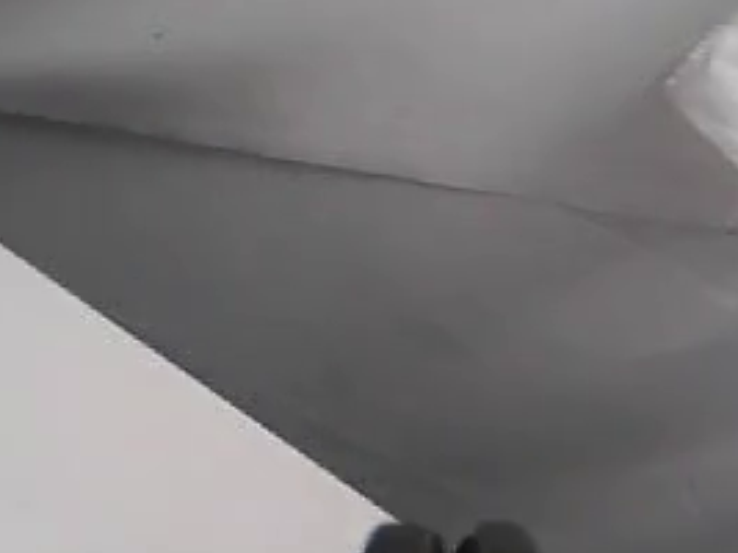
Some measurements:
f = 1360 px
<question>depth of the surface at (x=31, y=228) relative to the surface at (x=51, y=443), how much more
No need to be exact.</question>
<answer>Close to 442 mm.</answer>
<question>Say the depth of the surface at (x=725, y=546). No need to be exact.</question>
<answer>Its depth is about 995 mm.</answer>
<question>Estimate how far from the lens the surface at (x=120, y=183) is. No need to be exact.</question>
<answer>It's 1051 mm away.</answer>
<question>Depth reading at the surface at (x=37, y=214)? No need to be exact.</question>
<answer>Maybe 1079 mm.</answer>
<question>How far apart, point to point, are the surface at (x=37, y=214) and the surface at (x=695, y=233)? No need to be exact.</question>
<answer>Straight line: 505 mm.</answer>
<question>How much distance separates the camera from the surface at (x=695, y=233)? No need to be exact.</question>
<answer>Around 939 mm.</answer>
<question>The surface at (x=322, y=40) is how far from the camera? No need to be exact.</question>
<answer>It's about 972 mm away.</answer>
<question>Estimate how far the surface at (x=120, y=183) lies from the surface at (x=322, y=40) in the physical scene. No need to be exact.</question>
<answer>It's about 200 mm.</answer>
